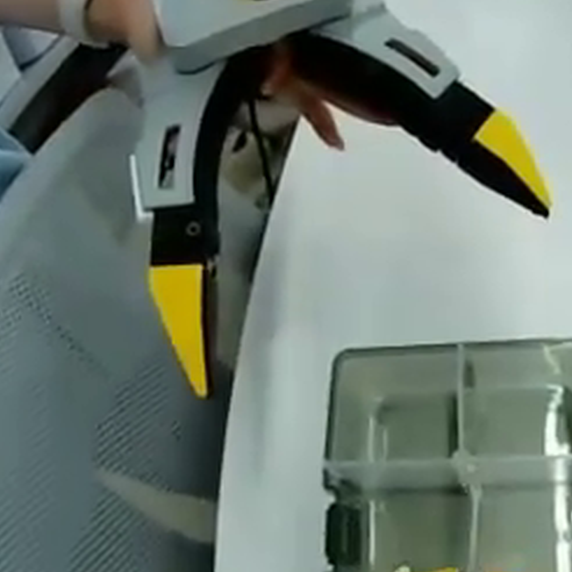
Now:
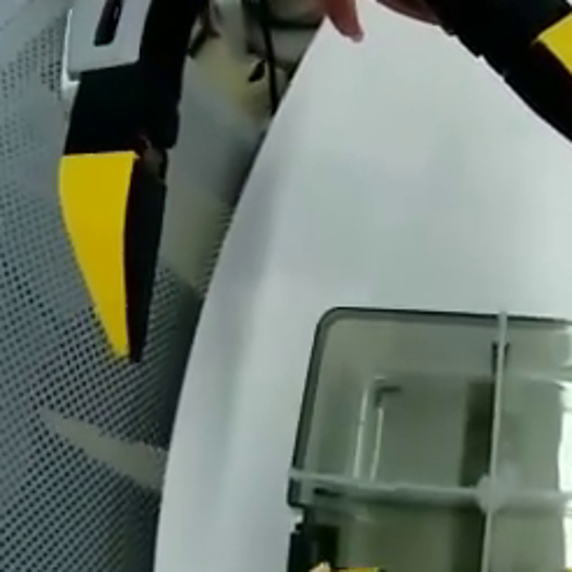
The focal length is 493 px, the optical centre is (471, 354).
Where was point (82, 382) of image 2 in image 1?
[138, 429]
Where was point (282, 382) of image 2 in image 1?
[307, 412]
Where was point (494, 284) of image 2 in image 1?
[461, 322]
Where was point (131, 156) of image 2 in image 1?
[199, 268]
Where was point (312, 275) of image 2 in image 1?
[321, 326]
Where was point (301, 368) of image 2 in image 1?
[320, 400]
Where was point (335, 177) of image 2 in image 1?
[331, 249]
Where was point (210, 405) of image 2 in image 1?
[251, 436]
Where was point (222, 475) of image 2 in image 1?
[265, 488]
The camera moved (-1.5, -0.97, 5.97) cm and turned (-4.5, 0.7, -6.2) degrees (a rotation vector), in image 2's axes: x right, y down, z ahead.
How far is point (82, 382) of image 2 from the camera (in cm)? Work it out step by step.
Same point in image 1: (138, 429)
Lens distortion: too large to triangulate
Depth by eye ≈ 19.2 cm
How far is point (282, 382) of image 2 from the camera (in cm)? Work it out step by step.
Same point in image 1: (307, 412)
Lens distortion: too large to triangulate
Depth by eye ≈ 19.2 cm
